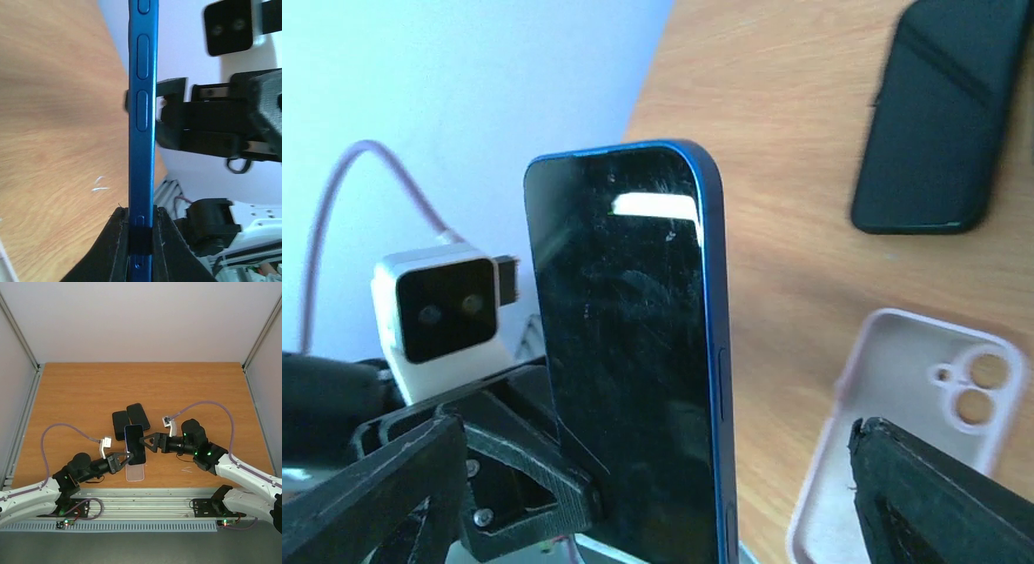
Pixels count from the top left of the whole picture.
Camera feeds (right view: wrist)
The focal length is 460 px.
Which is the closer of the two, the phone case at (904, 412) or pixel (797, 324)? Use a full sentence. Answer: Between pixel (797, 324) and the phone case at (904, 412), the nearer to the camera turns out to be the phone case at (904, 412).
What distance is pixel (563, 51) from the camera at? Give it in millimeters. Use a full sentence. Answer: In camera coordinates, pixel (563, 51) has a depth of 649 millimeters.
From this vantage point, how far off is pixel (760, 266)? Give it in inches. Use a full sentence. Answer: Pixel (760, 266) appears at a camera distance of 13.8 inches.
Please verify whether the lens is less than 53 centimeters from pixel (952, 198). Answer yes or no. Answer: Yes.
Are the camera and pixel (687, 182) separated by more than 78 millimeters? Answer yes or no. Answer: Yes.
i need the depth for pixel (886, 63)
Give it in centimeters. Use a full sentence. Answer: In this image, the depth of pixel (886, 63) is roughly 29.1 centimeters.
